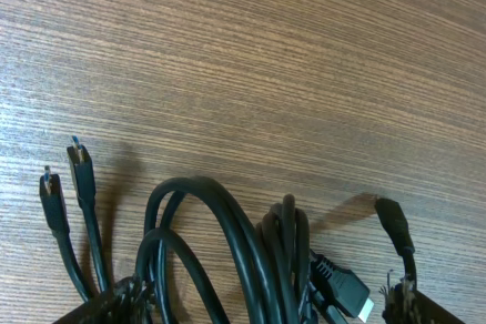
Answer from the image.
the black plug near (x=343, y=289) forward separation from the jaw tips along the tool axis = 89 millimetres
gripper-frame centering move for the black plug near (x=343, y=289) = 43 millimetres to the right, then 83 millimetres down
